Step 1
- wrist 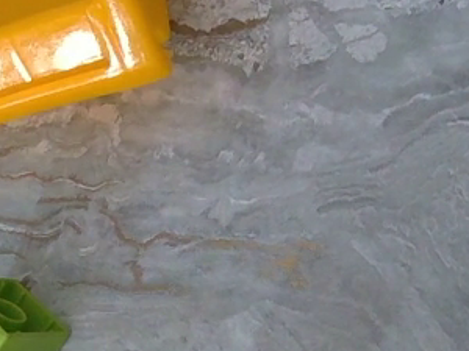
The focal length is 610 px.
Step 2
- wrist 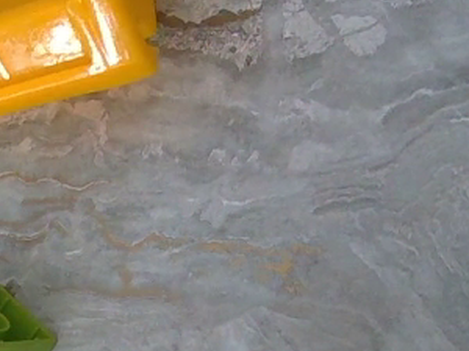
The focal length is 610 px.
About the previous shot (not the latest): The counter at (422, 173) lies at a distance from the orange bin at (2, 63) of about 13 centimeters.
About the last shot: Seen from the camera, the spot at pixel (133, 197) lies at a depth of 19 centimeters.
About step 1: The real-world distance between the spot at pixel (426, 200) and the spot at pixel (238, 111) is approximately 7 centimeters.
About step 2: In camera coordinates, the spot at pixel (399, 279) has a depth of 16 centimeters.
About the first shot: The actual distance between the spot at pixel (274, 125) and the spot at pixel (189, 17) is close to 5 centimeters.
